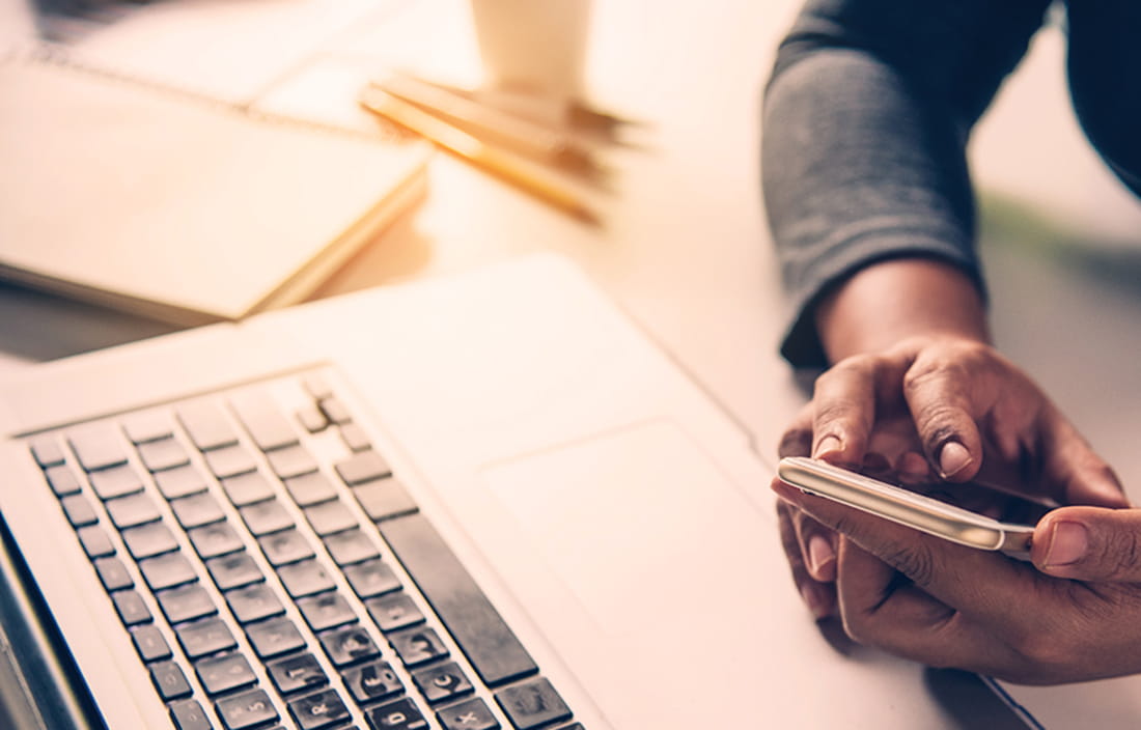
Taking depth into account, the spacebar key at x=457, y=600 and the smartphone at x=908, y=506 are 20.1 centimetres apart.
The nearer to the camera, of the smartphone at x=908, y=506 and the spot at pixel x=57, y=161, is the smartphone at x=908, y=506.
The distance between the lens and the spacebar key at x=457, y=600 is 68.1 centimetres.
From the viewpoint of this photo, the spot at pixel x=36, y=326 is 85.7 centimetres away.
The straight-line distance between the spot at pixel x=36, y=326 and the spot at pixel x=808, y=623 is 45.0 centimetres.
The distance separating the spot at pixel x=200, y=240 and the spot at pixel x=57, y=161 is roughly 13.4 centimetres.
From where the picture was taken, the spot at pixel x=808, y=623 is about 70.2 centimetres away.
